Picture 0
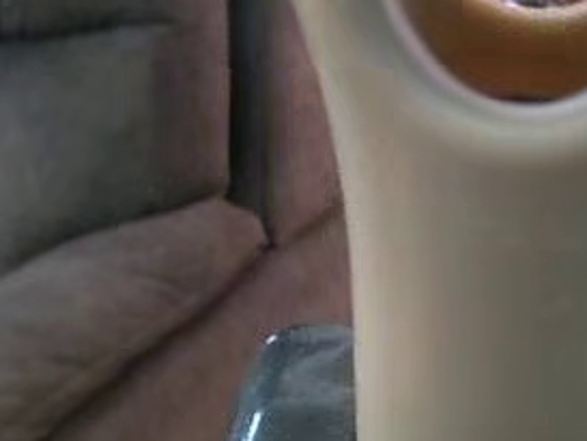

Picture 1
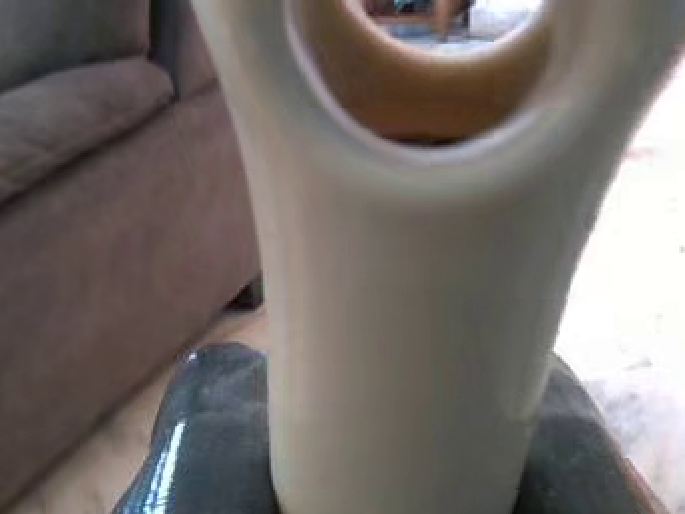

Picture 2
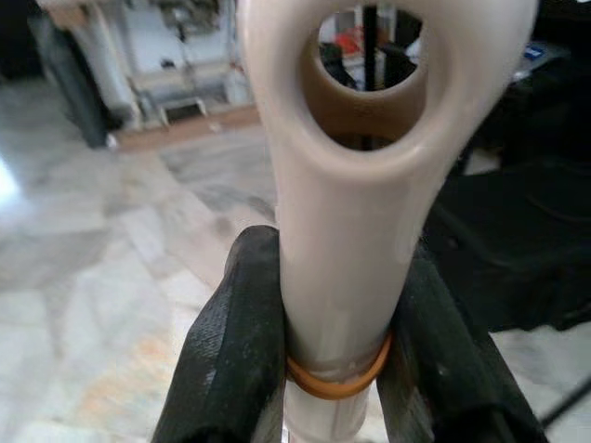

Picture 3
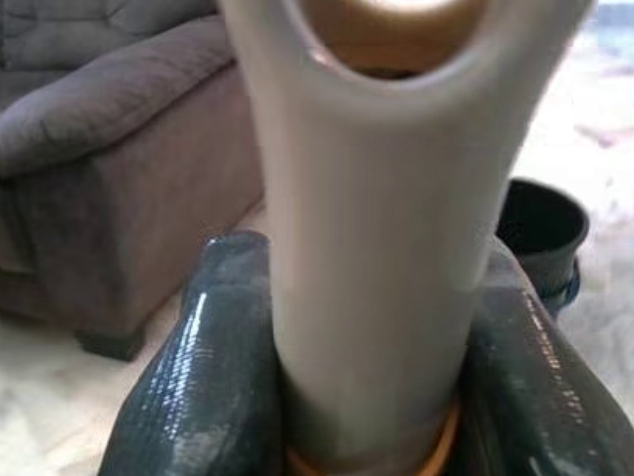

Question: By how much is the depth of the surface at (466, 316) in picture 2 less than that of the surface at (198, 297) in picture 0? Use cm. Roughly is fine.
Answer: 76

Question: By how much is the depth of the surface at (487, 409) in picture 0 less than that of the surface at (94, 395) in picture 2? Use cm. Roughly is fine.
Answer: 84

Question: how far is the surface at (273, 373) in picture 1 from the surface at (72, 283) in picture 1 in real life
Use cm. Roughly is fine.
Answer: 101

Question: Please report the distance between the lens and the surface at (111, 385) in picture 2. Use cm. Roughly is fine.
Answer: 91

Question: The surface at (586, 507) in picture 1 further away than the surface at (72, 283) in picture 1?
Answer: No.

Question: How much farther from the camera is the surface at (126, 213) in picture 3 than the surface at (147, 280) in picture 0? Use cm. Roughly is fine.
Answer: 23

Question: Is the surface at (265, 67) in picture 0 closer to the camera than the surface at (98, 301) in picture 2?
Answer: Yes.

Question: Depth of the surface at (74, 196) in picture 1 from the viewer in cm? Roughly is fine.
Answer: 99

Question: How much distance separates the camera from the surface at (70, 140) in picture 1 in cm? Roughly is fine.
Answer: 98

